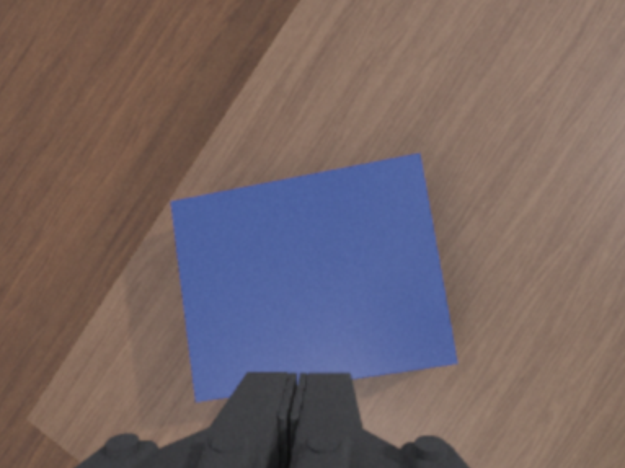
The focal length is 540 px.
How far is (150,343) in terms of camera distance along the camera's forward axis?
51.1 cm

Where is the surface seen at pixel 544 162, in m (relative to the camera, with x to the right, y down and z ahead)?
(0.203, -0.062, 0.462)

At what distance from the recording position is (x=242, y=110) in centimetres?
52.6

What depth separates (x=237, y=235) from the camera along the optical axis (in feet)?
1.42

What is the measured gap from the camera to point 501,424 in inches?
17.27

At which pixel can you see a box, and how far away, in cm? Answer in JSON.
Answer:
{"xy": [312, 278], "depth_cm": 41.6}

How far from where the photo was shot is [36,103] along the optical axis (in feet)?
4.45

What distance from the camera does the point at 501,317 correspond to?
0.45m

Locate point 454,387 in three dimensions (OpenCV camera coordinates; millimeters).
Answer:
(123, 133, 451)

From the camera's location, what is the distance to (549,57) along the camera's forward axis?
18.67 inches

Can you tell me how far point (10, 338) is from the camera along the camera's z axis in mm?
1283
